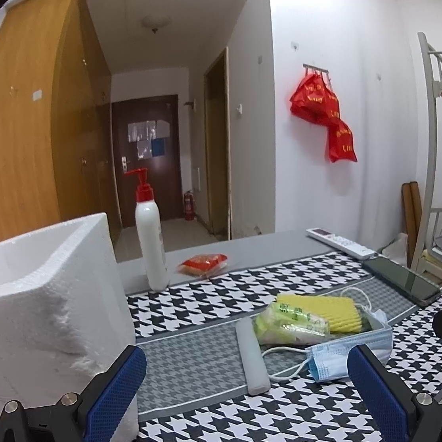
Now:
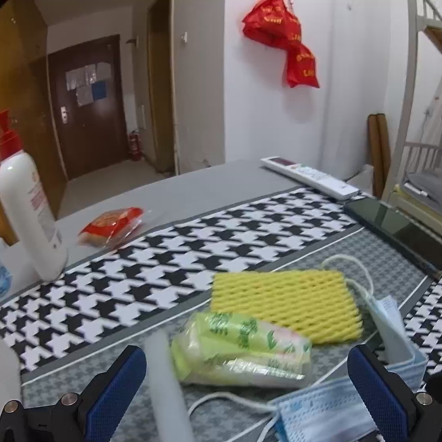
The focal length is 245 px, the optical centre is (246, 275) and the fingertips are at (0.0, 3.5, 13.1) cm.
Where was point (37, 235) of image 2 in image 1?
[159, 258]
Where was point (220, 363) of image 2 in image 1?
[283, 325]
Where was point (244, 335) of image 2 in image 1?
[295, 314]
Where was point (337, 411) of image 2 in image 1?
[342, 355]
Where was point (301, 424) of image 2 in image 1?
[322, 358]
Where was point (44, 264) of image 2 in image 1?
[159, 279]
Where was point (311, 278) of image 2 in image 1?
[333, 299]
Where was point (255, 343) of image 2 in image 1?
[300, 318]
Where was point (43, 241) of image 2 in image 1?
[161, 263]
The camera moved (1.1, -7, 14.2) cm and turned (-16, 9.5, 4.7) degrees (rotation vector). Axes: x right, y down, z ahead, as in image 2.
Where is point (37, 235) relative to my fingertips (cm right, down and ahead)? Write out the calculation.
In image 1: (159, 258)
Lens distortion: too large to triangulate
Depth by eye ≈ 17.9 cm
Right of the camera ≈ -21.2 cm
Down from the camera ≈ -4.1 cm
Offset = (right, down, depth) − fingertips = (-21.2, -4.1, 17.9) − (0.0, 3.5, 13.1) = (-21.2, -7.6, 4.8) cm
Would the fingertips close on that exact spot? no
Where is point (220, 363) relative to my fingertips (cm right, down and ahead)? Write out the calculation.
In image 1: (283, 325)
Lens distortion: small
Without the rotation = (283, 325) rotated by (16, -9.5, -4.7) degrees = (243, 254)
Shift in y = 254 − 363 = -109 px
Pixels from centre = 254 − 275 = -21 px
Depth = (focal length × move down − pixels from centre × move ahead) / shift = (245 × (-7) − (-21) × 14.2) / (-109) = (-1715 − (-298.2)) / (-109) = -1416.8 / (-109) = 13.0 cm
Right of the camera ≈ -1.4 cm
Down from the camera ≈ 4.9 cm
Offset = (right, down, depth) − fingertips = (-1.4, 4.9, 13.0) − (0.0, 3.5, 13.1) = (-1.4, 1.4, -0.1) cm
Would the fingertips close on that exact spot? maybe
